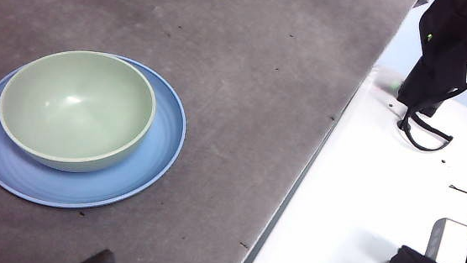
- Is the white platform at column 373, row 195 lost if only the right half of the frame is kept?
= no
- Which way should the blue plate at column 39, row 183 be pushed to move it toward the nearest side edge of the photo, right or left?
= left
- To push the bowl at column 78, row 109 aside, should the gripper travel along the right or left part of the frame?
= left
- When laying out callouts, which side of the white platform, left or right, is farther from the gripper?
= right
